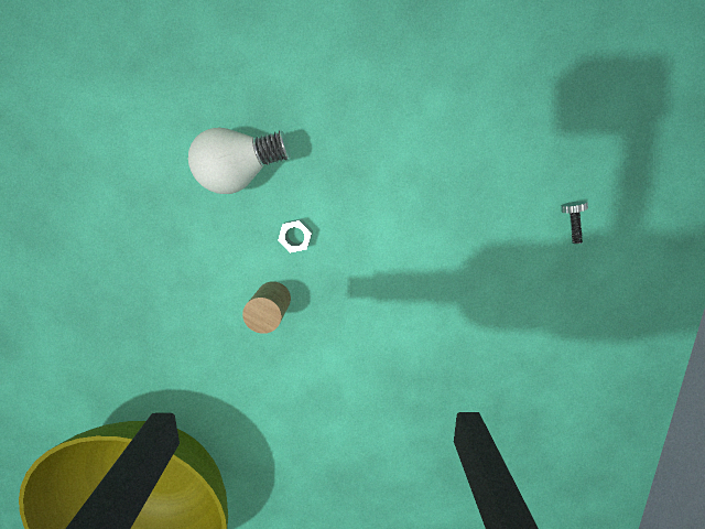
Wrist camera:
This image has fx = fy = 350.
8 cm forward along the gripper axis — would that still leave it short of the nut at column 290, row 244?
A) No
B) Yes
B) Yes
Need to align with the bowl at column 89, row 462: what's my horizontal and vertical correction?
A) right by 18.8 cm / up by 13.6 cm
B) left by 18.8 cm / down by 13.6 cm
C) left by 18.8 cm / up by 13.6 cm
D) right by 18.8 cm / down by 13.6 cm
B) left by 18.8 cm / down by 13.6 cm
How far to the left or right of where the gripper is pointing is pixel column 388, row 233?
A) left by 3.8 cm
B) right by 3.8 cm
B) right by 3.8 cm
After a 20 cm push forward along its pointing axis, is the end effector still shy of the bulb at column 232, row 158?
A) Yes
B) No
B) No
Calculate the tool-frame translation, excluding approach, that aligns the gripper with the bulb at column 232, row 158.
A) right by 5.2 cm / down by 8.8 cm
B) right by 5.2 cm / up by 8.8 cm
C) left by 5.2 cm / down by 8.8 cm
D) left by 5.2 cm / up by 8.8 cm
D) left by 5.2 cm / up by 8.8 cm
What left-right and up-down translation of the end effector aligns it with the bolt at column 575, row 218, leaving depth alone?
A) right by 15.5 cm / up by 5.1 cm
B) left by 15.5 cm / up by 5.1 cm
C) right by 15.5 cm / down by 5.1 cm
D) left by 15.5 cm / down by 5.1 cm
A) right by 15.5 cm / up by 5.1 cm
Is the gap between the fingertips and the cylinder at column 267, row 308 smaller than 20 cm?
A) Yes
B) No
A) Yes
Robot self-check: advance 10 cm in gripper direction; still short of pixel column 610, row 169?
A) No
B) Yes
B) Yes
